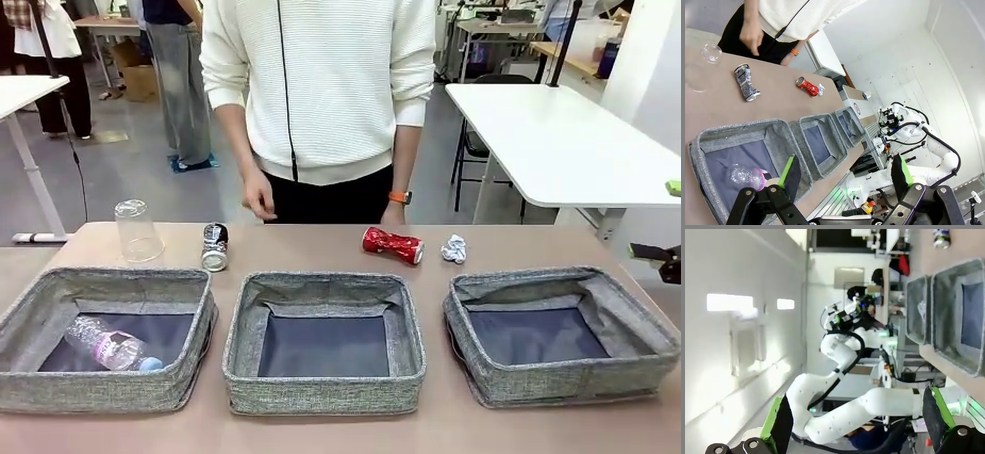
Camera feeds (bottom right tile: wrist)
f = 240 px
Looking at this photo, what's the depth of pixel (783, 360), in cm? 439.1
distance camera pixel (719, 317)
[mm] 2487
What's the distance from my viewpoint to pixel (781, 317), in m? 4.242
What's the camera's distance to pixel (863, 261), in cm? 547.5
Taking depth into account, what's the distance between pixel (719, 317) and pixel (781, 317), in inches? 70.6
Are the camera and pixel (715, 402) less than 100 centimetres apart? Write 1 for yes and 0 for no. 0
